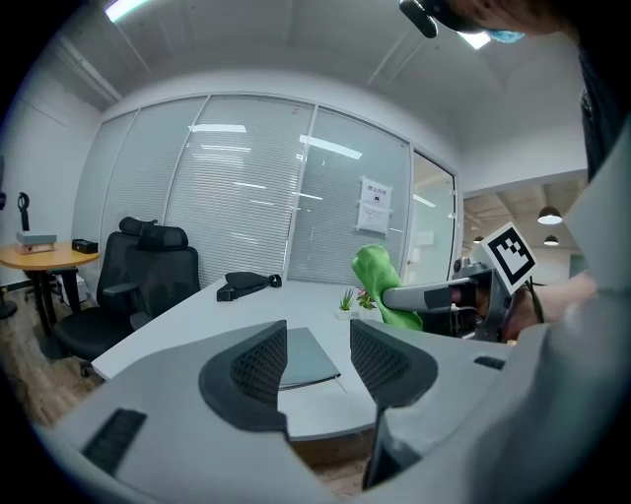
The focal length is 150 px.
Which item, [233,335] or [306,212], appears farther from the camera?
[306,212]

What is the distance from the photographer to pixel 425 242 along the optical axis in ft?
4.945

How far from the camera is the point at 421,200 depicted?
1.464 metres

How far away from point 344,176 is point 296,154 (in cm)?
44.3

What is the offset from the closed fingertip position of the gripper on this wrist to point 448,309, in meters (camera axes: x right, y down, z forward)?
(0.122, 0.007, 0.004)

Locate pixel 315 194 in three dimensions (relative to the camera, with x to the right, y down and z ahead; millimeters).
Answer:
(-21, -442, 1142)

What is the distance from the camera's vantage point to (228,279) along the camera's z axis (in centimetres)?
74.3

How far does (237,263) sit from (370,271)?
109.0 cm

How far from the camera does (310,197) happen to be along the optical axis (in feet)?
3.727

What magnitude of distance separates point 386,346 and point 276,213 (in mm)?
1119

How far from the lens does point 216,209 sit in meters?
0.982

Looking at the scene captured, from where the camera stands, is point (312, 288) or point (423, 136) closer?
point (312, 288)

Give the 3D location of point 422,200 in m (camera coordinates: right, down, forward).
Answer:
(1.215, -0.574, 1.471)

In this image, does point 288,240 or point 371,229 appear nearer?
point 288,240

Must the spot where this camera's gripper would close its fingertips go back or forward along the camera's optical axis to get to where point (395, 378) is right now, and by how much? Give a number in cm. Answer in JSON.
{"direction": "back", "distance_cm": 4.9}

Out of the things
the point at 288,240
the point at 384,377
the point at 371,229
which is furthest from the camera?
the point at 371,229

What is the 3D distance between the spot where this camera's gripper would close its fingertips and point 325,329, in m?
0.466

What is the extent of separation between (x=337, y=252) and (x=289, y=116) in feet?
4.229

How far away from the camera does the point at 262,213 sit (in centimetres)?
106.0

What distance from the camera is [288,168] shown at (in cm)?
107.6

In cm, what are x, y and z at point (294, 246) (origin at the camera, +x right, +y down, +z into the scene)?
(-18.0, -2.4, 113.7)

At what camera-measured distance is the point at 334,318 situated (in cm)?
60.8

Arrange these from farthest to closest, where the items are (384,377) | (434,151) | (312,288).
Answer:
1. (434,151)
2. (312,288)
3. (384,377)

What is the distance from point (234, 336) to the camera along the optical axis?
3.01 inches

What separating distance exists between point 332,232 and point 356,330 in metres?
1.112

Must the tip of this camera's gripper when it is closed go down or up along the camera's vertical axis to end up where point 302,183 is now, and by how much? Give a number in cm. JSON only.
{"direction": "up", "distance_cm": 57.8}

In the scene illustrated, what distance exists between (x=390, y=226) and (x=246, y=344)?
1.452 meters
